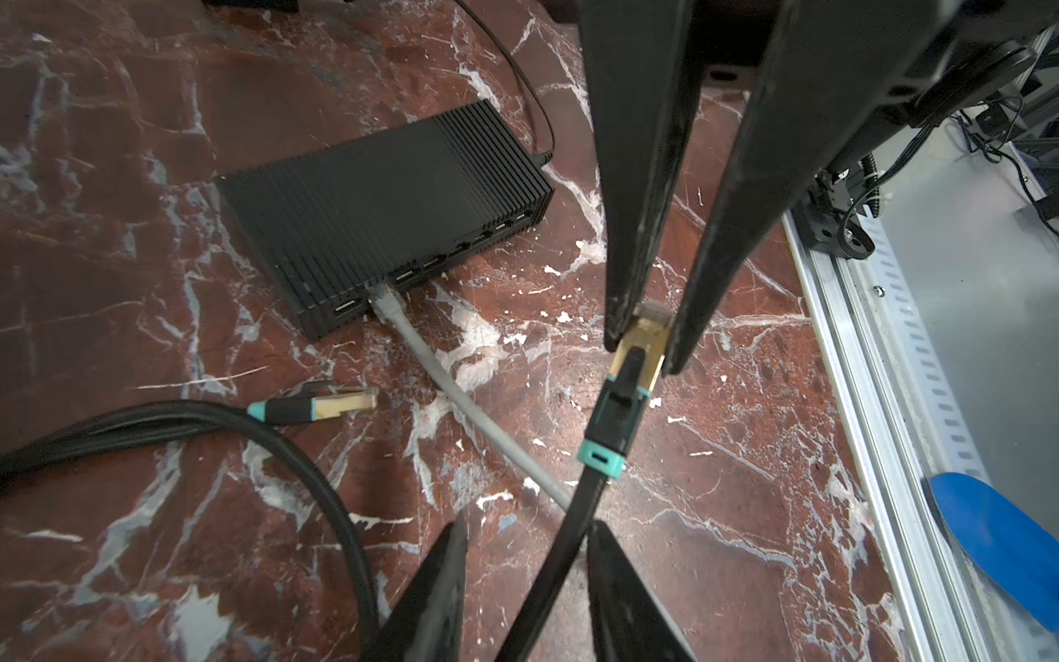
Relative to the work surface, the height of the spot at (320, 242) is 0.027 m.
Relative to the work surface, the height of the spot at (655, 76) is 0.137 m.
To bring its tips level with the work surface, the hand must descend 0.072 m.
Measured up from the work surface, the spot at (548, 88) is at 0.000 m.
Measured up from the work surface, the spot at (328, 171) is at 0.027 m.
